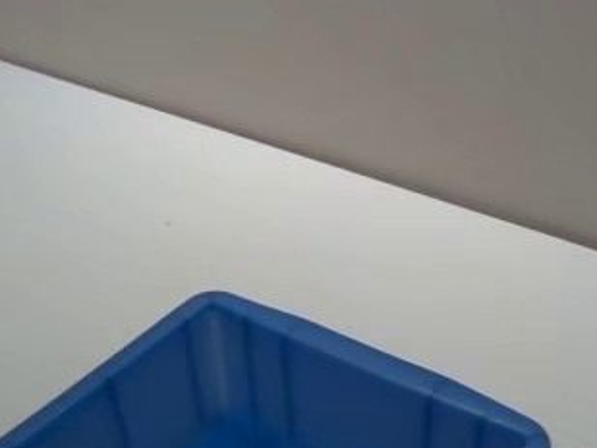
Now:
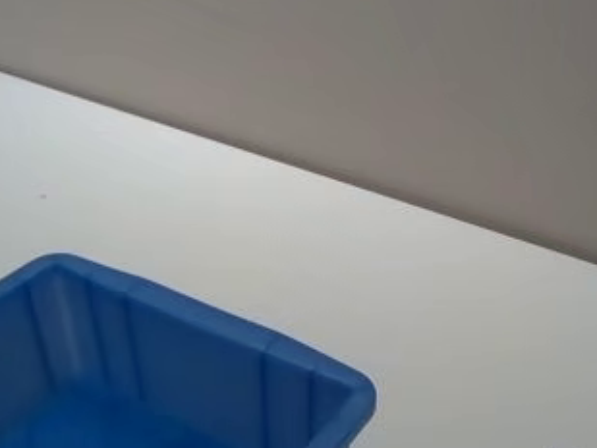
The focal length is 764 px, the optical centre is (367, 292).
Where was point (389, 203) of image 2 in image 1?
[512, 230]
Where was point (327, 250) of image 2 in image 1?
[455, 279]
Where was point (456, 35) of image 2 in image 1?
[590, 62]
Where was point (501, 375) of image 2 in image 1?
out of view
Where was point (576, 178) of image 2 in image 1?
out of view
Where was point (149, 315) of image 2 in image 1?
[309, 356]
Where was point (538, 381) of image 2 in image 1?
out of view
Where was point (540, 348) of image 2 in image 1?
out of view
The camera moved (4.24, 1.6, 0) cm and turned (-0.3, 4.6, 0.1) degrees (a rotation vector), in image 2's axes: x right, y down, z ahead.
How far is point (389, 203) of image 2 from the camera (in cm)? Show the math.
In image 1: (512, 230)
Lens distortion: small
Corrected for the turn = (512, 230) rotated by (0.3, -4.6, -0.1) degrees = (449, 227)
Disparity in x = 449 − 389 = 60 px
Pixels from centre = 449 − 367 = 82 px
Depth = (focal length × move right − pixels from centre × move ahead) / disparity = (764 × 4.24 − 82 × 0) / 60 = (3239.36 − 0) / 60 = 3239.36 / 60 = 54.0 cm
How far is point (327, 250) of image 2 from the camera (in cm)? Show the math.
In image 1: (455, 279)
Lens distortion: small
Corrected for the turn = (455, 279) rotated by (0.3, -4.6, -0.1) degrees = (393, 275)
Disparity in x = 393 − 327 = 66 px
Pixels from centre = 393 − 367 = 26 px
Depth = (focal length × move right − pixels from centre × move ahead) / disparity = (764 × 4.24 − 26 × 0) / 66 = (3239.36 − 0) / 66 = 3239.36 / 66 = 49.1 cm
